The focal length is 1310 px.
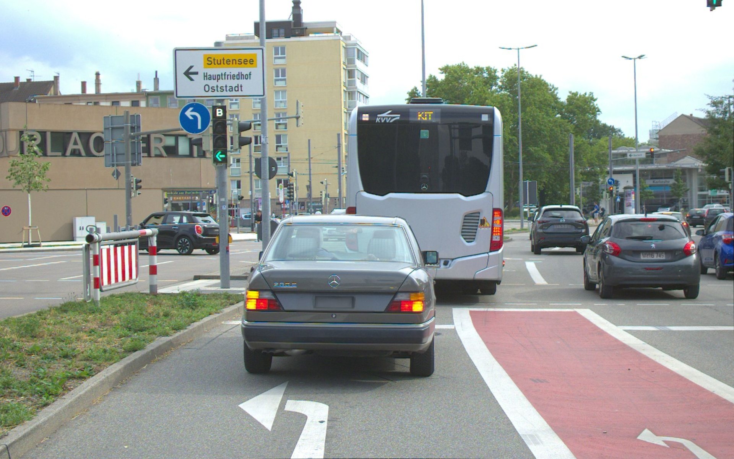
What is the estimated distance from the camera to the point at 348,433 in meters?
8.95

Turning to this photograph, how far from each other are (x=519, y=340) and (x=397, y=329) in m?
5.11

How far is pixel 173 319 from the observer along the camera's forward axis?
52.8 feet

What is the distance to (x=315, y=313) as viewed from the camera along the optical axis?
34.5 ft

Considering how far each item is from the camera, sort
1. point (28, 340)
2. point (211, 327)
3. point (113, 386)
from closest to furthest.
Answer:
point (113, 386) → point (28, 340) → point (211, 327)

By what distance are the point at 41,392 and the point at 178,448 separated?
1.86 m

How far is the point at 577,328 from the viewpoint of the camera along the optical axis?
1683 centimetres

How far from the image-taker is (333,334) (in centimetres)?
1043

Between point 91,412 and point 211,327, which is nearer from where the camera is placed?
point 91,412

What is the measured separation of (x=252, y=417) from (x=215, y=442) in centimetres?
93

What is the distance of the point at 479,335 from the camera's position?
15832 millimetres

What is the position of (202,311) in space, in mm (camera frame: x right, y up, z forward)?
(-2160, -1152, 17503)

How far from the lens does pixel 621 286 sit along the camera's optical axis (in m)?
21.9

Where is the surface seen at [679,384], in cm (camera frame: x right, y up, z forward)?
(277, -140, 1154)

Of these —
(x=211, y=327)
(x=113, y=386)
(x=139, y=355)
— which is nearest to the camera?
(x=113, y=386)

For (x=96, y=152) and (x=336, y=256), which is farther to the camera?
(x=96, y=152)

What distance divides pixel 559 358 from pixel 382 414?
419 cm

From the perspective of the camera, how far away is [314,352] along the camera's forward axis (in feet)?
34.3

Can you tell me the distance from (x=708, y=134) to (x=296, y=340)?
181 ft

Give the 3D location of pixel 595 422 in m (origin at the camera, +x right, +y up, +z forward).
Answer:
(1.66, -1.41, 9.43)

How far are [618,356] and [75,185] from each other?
61.4m

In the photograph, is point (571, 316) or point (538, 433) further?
point (571, 316)

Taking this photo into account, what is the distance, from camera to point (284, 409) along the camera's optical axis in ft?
32.5
